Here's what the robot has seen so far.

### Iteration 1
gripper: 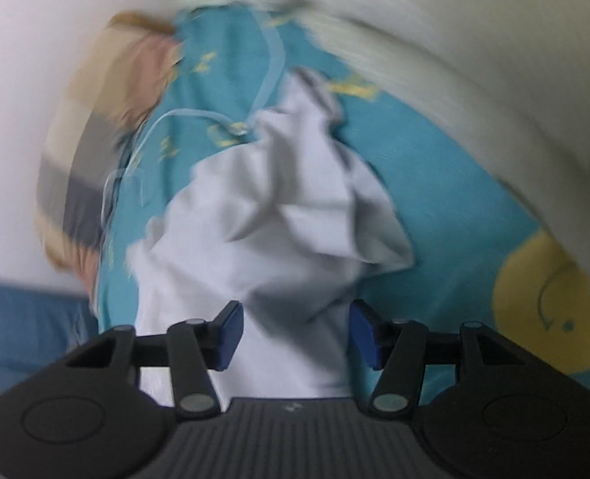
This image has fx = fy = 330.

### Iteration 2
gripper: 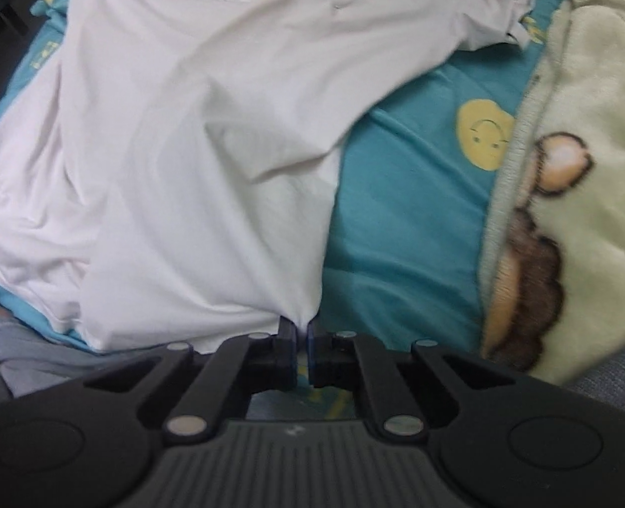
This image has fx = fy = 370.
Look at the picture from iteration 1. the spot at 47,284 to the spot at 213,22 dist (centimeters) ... 116
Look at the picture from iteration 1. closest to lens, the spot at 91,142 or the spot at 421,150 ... spot at 421,150
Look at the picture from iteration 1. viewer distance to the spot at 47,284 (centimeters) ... 103
